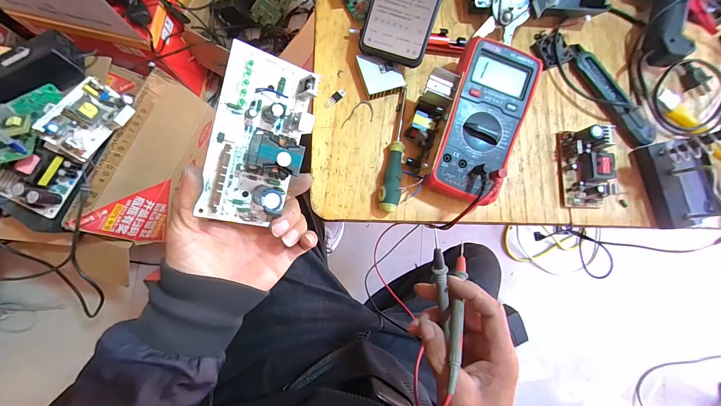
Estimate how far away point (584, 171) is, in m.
0.36
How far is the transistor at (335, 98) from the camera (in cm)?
37.3
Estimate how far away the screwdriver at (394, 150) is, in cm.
36.1
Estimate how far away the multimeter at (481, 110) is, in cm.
35.5
